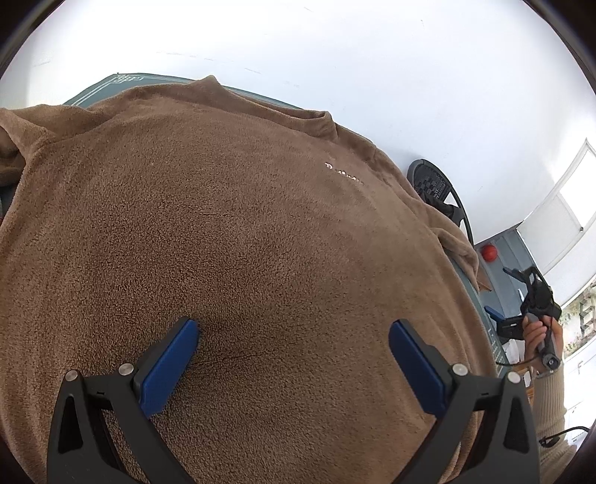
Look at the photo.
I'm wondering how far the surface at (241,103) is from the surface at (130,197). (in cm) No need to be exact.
26 cm.
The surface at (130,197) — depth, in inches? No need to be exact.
5 in.
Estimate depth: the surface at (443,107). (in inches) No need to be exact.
23 in.
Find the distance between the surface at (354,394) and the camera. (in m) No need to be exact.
0.13 m.
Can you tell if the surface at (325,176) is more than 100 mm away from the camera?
Yes.
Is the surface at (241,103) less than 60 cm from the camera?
Yes.
